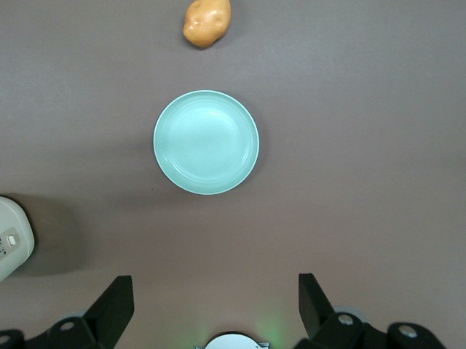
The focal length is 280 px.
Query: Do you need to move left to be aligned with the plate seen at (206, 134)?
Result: yes
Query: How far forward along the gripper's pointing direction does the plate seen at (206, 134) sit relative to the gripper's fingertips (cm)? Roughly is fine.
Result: 39 cm
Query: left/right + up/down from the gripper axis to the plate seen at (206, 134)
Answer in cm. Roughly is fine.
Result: 5 cm to the left; 8 cm up
